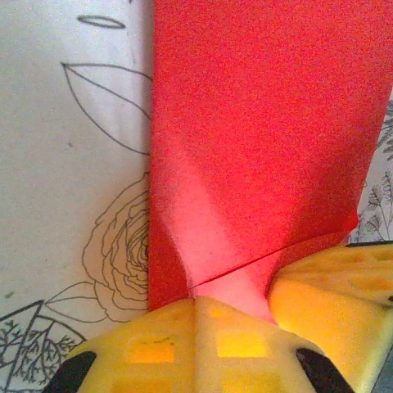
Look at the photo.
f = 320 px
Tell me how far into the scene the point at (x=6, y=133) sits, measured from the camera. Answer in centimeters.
The point at (x=6, y=133) sits about 5.0 centimeters away.
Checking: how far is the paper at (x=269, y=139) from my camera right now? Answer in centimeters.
Looks like 8.6 centimeters.
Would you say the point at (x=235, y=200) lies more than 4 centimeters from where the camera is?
yes
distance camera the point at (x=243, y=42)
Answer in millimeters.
Roughly 69 millimeters from the viewpoint.
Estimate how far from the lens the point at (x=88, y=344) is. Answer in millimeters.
Approximately 66 millimeters.
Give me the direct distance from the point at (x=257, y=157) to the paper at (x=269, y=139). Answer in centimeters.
Just about 0.6 centimeters.
